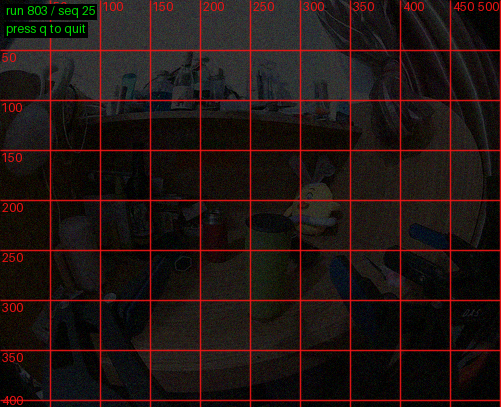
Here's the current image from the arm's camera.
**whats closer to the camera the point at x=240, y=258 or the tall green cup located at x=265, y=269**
the tall green cup located at x=265, y=269

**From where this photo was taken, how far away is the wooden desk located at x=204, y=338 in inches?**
roughly 9.5 inches

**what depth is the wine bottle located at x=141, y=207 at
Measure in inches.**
roughly 15.7 inches

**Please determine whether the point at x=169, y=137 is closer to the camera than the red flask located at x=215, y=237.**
no

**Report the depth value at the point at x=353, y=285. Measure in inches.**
roughly 3.1 inches

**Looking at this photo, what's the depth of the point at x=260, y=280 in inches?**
roughly 10.1 inches

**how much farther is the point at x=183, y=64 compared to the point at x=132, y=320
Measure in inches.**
roughly 11.8 inches

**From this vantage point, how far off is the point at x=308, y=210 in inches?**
roughly 23.5 inches

